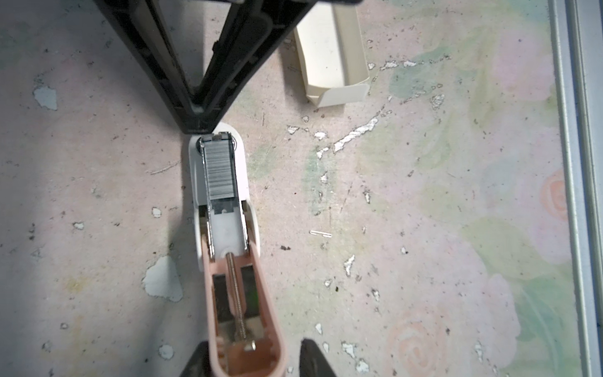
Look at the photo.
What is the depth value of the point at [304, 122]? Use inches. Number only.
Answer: 6
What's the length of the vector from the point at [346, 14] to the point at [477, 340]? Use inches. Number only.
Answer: 8
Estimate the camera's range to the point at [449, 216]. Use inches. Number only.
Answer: 7
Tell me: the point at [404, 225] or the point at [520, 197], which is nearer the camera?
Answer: point at [404, 225]
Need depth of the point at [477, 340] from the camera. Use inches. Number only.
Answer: 7
